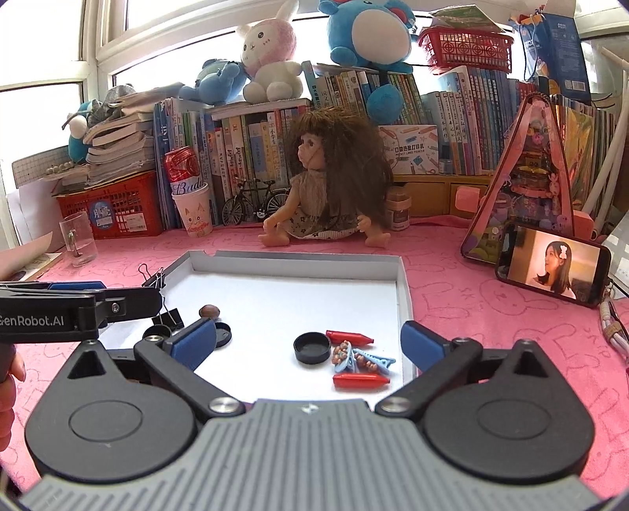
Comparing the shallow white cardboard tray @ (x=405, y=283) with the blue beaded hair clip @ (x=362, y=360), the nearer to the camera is the blue beaded hair clip.
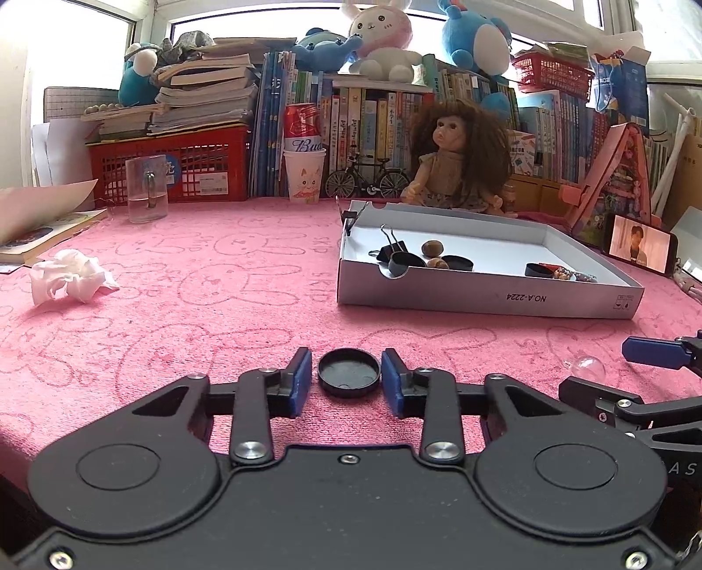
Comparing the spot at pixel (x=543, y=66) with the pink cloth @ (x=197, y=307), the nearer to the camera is the pink cloth @ (x=197, y=307).
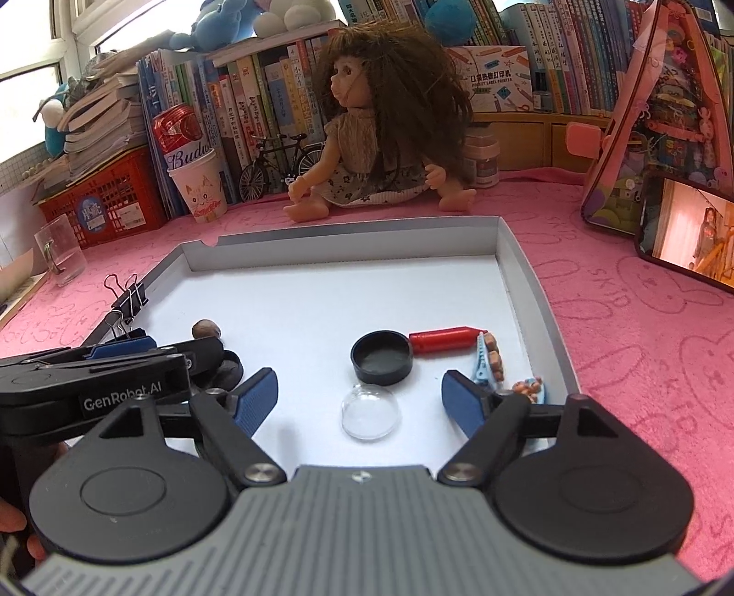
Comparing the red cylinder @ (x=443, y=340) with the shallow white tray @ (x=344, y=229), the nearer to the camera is the red cylinder.
